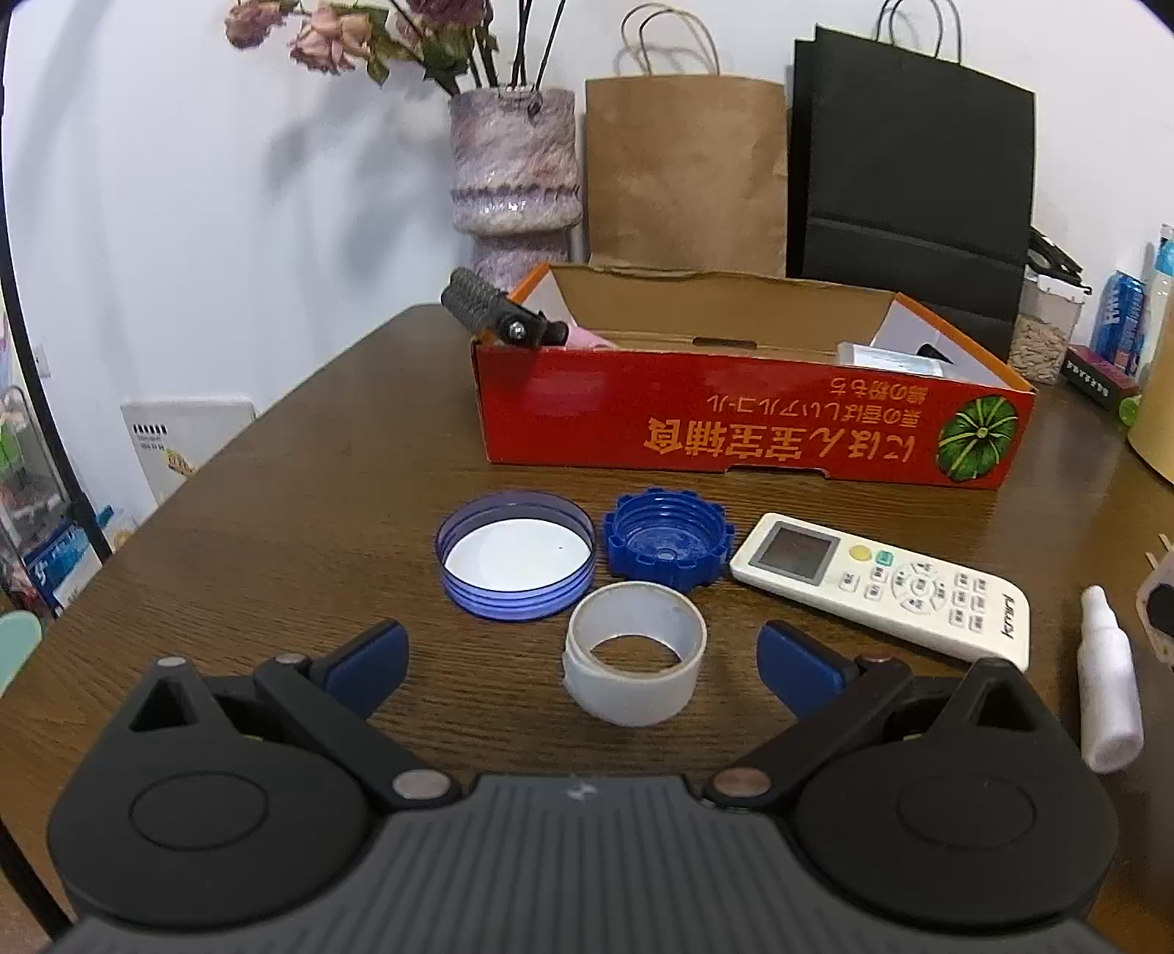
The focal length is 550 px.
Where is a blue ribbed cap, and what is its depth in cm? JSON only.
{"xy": [668, 540], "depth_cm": 22.6}
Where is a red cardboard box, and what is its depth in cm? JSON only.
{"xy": [749, 434], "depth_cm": 27.1}
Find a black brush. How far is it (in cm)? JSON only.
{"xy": [500, 316], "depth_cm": 22.7}
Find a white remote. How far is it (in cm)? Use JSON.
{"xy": [881, 588], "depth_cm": 18.8}
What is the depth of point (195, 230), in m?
0.61
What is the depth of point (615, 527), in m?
0.22
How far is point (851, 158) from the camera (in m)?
0.39
